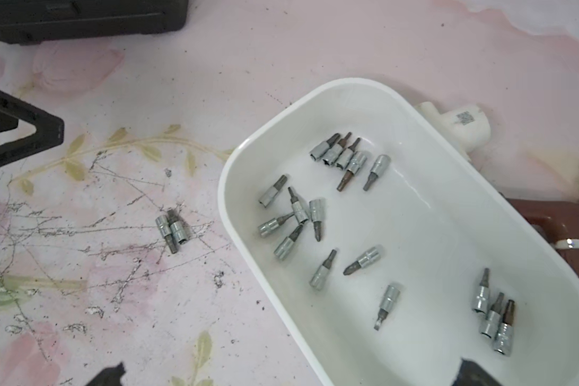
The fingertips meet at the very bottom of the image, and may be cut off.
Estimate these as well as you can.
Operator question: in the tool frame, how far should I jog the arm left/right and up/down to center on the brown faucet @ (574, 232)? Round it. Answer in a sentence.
Go 22 cm to the right and 7 cm down.

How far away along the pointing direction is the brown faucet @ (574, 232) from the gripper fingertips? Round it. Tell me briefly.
Close to 16 cm.

